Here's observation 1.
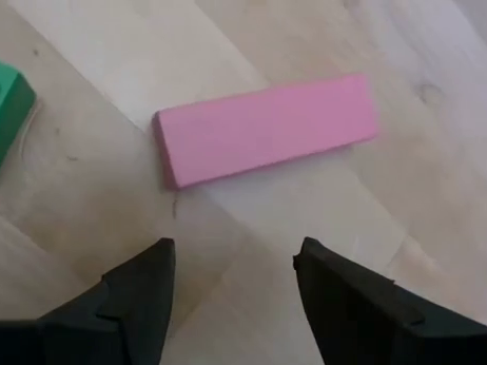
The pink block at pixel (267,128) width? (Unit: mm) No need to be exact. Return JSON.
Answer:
{"estimate_mm": 23}
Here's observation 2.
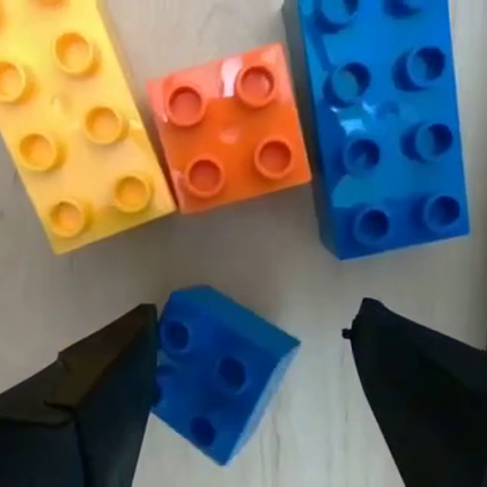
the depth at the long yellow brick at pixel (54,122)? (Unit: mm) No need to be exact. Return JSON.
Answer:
{"estimate_mm": 95}
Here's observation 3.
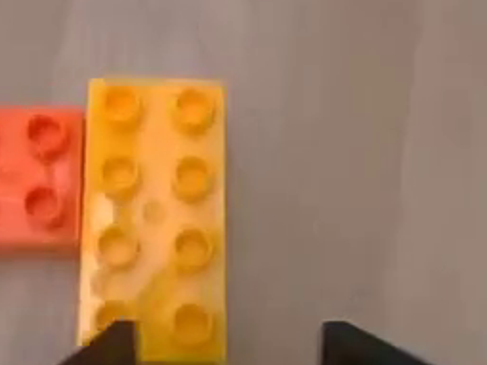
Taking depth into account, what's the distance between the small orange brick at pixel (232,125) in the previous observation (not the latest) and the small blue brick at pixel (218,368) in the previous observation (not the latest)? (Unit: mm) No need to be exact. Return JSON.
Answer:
{"estimate_mm": 55}
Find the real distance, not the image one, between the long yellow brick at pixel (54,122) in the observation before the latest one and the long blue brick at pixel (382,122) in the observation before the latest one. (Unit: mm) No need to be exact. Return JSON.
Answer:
{"estimate_mm": 71}
